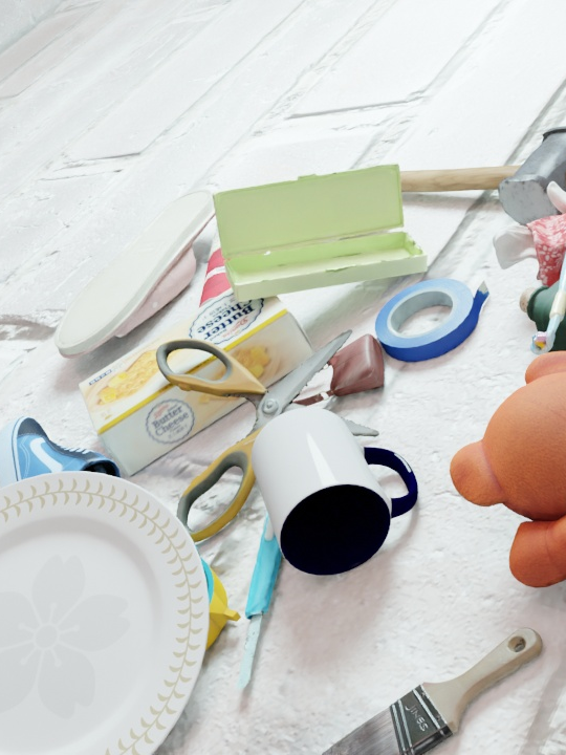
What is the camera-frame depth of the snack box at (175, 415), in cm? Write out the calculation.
Edge pixels: (98, 436), (291, 314)
Physical size across the line of sight ≈ 21.5 cm
Size in the image = sqrt((291 - 98)^2 + (436 - 314)^2) = 228 px
Focal length ≈ 960 px
Depth = focal length * physical size / size in the image = 960 * 21.5 / 228 = 90.5 cm
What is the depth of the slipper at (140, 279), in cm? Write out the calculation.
Edge pixels: (61, 355), (214, 206)
Physical size across the line of sight ≈ 24.5 cm
Size in the image = sqrt((214 - 61)^2 + (355 - 206)^2) = 214 px
Depth = focal length * physical size / size in the image = 960 * 24.5 / 214 = 109.9 cm
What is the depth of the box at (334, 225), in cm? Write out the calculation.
Edge pixels: (220, 247), (403, 218)
Physical size across the line of sight ≈ 17.7 cm
Size in the image = sqrt((403 - 220)^2 + (247 - 218)^2) = 185 px
Depth = focal length * physical size / size in the image = 960 * 17.7 / 185 = 91.8 cm
